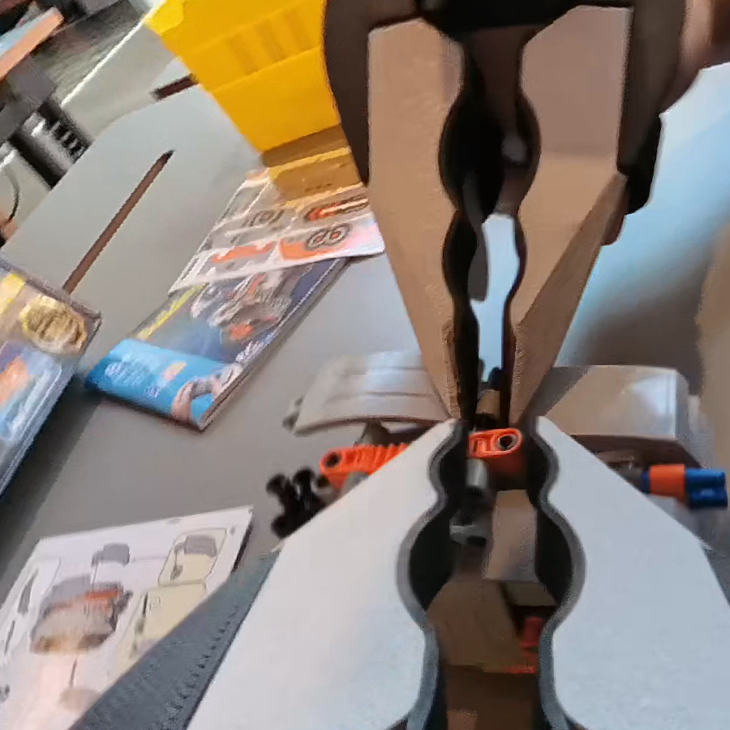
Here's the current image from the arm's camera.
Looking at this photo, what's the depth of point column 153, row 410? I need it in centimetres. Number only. 36.9
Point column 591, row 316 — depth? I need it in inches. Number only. 10.1
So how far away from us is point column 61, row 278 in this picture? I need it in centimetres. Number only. 59.4
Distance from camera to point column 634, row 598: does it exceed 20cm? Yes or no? No.
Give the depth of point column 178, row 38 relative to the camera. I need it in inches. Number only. 20.2
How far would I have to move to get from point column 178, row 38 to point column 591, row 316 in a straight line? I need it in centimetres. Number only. 37.6
